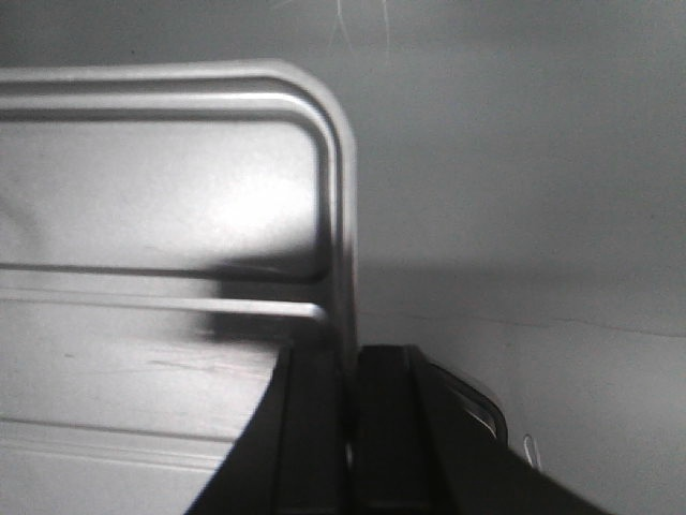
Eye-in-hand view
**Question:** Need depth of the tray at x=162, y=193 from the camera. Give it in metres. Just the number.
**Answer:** 0.130

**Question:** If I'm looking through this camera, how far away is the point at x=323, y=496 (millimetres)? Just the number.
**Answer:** 70

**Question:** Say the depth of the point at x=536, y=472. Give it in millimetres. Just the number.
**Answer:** 72

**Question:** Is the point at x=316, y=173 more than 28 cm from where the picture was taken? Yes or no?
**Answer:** No

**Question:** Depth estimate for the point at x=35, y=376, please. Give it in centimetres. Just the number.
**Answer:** 15.0

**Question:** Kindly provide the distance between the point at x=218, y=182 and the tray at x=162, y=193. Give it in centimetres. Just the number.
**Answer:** 1.5

